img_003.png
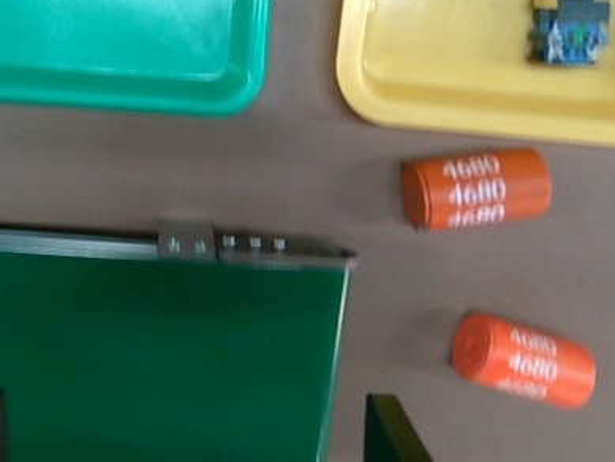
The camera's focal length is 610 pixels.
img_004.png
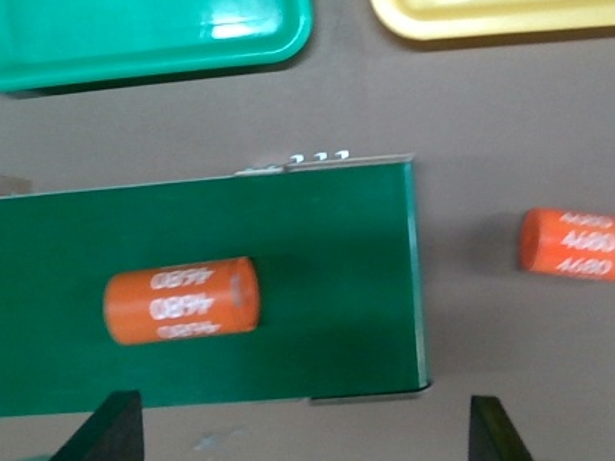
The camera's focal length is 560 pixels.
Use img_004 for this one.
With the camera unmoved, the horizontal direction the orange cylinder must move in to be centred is right.
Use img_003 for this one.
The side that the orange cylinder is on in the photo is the right.
